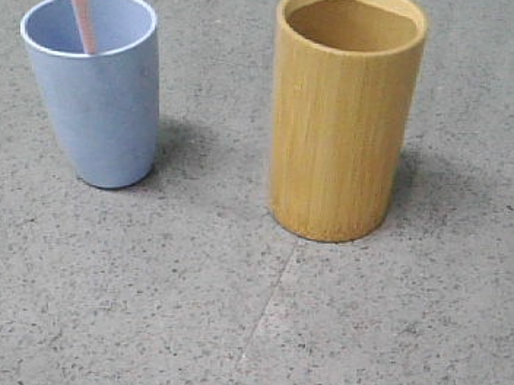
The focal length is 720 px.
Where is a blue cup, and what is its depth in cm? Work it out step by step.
Location: (102, 95)
Opposite edges: (41, 91), (158, 88)
Size in the image = √((158 − 41)² + (91 − 88)²) = 117 px
Actual size ≈ 6.9 cm
Depth = focal length × actual size / size in the image = 720 × 6.9 / 117 = 42.5 cm
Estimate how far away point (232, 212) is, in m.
0.47
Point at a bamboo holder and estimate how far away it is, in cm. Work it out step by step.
Location: (349, 37)
Opposite edges: (274, 109), (406, 115)
Size in the image = √((406 − 274)² + (115 − 109)²) = 132 px
Actual size ≈ 7.5 cm
Depth = focal length × actual size / size in the image = 720 × 7.5 / 132 = 40.9 cm
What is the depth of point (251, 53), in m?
0.61
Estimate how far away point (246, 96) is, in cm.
56.6
